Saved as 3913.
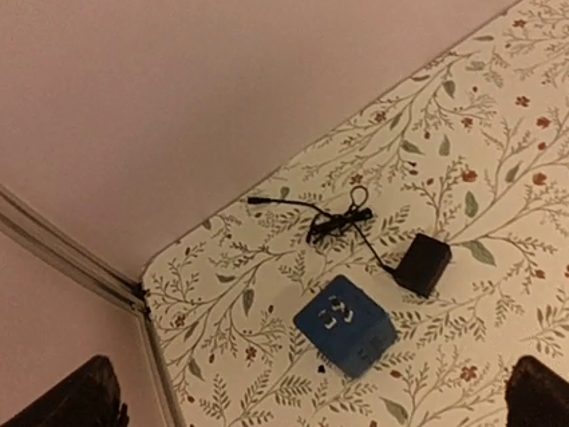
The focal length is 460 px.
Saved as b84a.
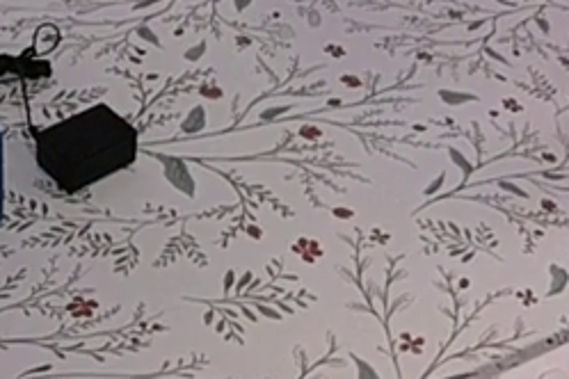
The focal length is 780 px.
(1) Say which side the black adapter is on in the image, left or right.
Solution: left
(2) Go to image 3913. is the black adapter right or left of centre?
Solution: right
